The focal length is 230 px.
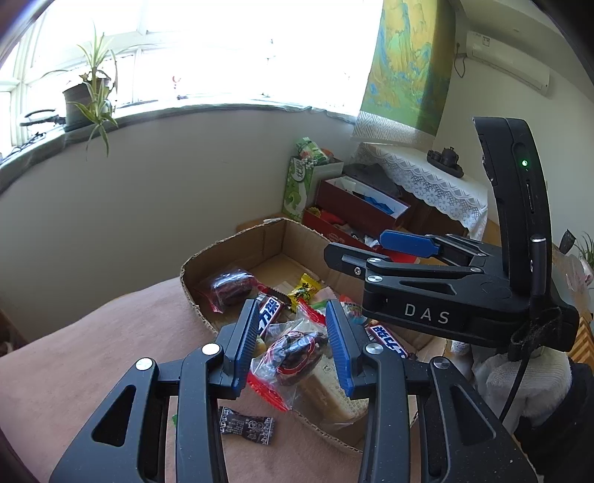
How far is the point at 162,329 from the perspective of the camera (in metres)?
0.217

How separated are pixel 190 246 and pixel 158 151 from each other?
1.130ft

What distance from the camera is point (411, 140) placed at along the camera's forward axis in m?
1.348

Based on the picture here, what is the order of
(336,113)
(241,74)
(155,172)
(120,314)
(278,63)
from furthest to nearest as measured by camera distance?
(278,63), (241,74), (336,113), (155,172), (120,314)

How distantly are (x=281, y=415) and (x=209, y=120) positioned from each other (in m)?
0.654

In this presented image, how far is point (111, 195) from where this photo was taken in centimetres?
43.6

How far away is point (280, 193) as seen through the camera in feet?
2.905

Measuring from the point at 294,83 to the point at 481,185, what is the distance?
148.0 cm

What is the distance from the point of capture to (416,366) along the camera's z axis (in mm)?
64

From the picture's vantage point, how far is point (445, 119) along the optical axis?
1.508 meters

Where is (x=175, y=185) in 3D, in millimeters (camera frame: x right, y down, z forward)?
(-331, -172, 568)

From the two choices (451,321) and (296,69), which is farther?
(296,69)

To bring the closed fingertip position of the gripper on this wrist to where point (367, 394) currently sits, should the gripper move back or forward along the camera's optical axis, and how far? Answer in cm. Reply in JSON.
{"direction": "back", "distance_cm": 6.8}

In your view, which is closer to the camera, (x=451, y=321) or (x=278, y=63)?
(x=451, y=321)

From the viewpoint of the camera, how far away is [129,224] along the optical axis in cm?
51.9

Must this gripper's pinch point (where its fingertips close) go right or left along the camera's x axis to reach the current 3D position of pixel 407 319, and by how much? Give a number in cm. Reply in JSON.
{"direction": "right", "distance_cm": 5.3}

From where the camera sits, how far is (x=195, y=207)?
65.6 centimetres

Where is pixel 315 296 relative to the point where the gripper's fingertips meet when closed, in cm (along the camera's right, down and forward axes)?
(2.8, 2.7, 14.7)

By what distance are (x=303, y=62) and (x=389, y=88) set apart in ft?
2.693

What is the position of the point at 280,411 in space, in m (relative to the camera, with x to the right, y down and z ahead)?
(-0.012, 0.154, 0.173)

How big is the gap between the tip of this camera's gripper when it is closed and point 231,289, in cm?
12.4

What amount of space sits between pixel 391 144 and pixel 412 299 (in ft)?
4.512

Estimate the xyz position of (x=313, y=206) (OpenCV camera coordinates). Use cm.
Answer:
(7.7, -15.3, 86.6)

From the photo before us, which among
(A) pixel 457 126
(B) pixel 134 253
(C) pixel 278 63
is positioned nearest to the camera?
(B) pixel 134 253

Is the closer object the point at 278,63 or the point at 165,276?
the point at 165,276

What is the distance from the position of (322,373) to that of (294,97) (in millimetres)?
1822

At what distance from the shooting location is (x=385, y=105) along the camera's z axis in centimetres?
95.0
